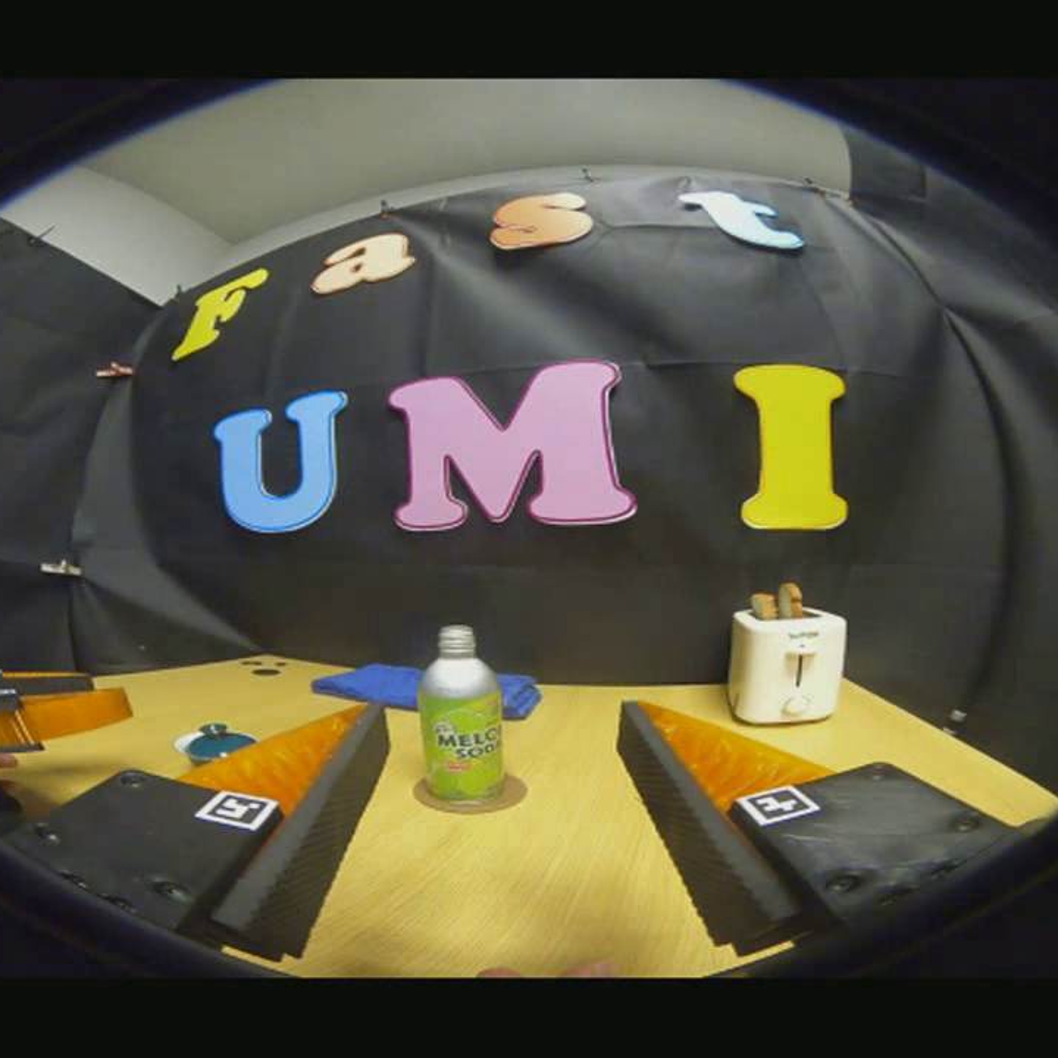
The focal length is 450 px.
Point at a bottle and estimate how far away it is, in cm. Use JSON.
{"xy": [460, 695], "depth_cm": 31.4}
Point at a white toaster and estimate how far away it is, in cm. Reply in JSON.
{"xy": [786, 651], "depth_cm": 40.7}
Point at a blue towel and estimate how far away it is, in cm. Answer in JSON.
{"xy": [382, 685], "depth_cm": 64.5}
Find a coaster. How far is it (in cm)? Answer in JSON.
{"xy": [513, 791], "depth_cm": 35.3}
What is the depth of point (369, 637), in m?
0.73
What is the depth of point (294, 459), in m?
0.71
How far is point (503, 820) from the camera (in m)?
0.30
